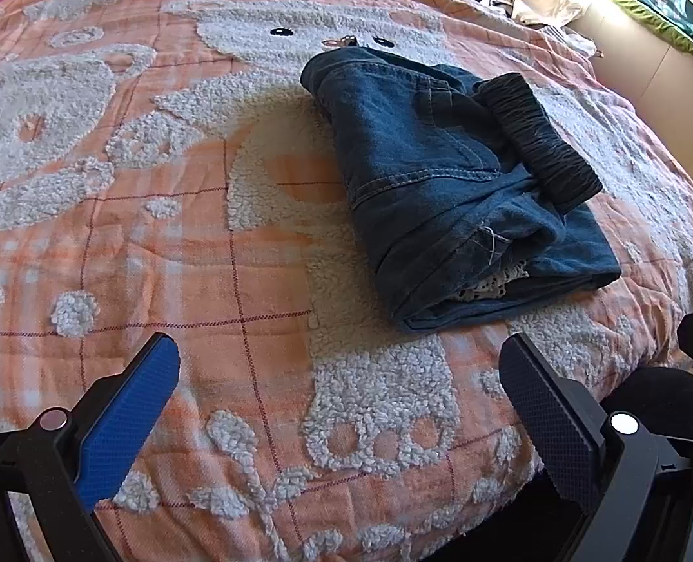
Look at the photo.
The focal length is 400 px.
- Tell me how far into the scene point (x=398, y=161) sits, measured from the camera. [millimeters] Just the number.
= 192
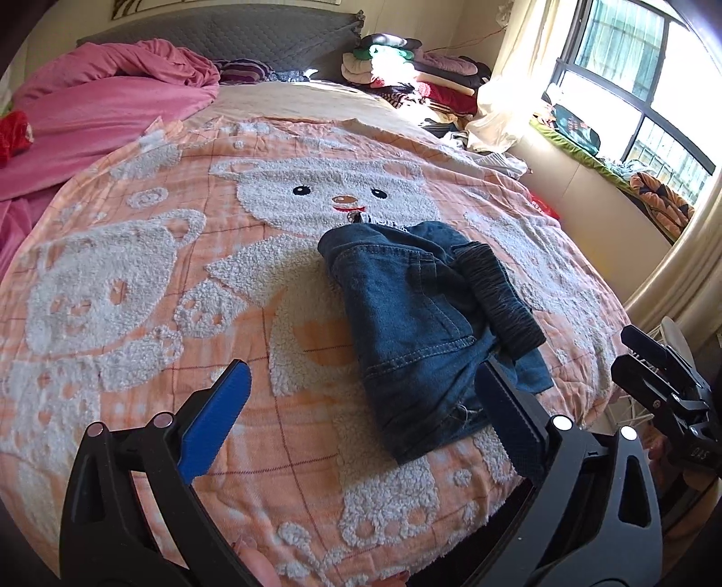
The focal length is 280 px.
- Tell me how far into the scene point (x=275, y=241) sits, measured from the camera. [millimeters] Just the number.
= 278
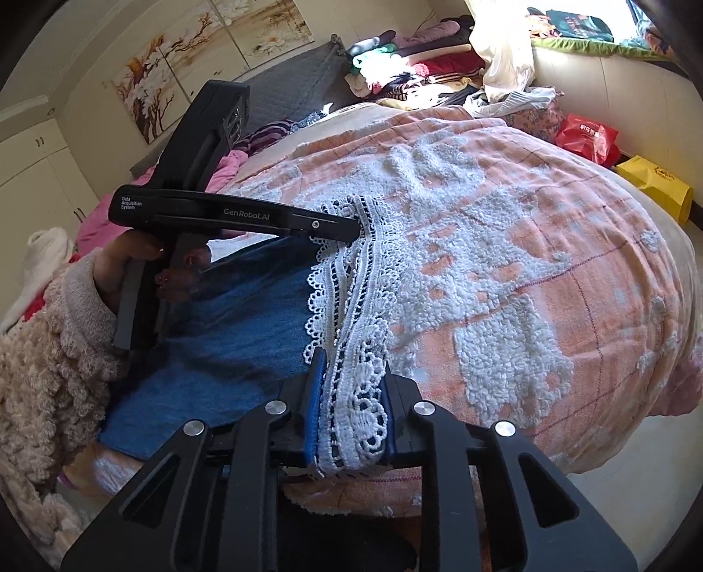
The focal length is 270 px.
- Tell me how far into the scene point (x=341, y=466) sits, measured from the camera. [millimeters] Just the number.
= 84
